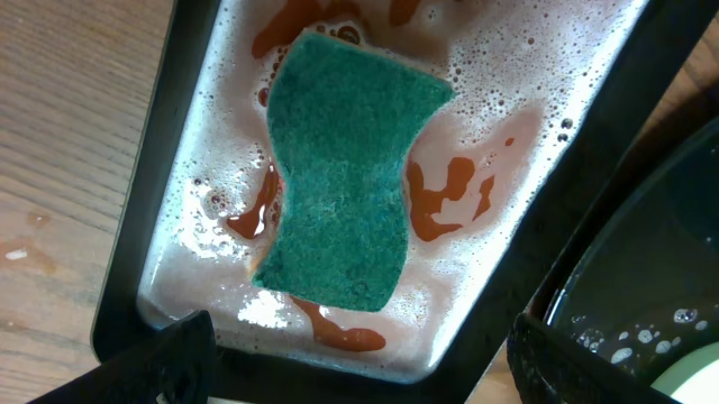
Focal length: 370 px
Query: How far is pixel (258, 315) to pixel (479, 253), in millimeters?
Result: around 126 millimeters
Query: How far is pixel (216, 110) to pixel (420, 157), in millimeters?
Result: around 97 millimeters
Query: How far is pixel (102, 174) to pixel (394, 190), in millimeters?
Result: around 136 millimeters
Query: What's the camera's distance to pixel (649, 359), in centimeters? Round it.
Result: around 26 centimeters
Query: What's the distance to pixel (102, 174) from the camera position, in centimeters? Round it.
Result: around 17 centimeters
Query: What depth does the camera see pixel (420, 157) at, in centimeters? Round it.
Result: around 18 centimeters
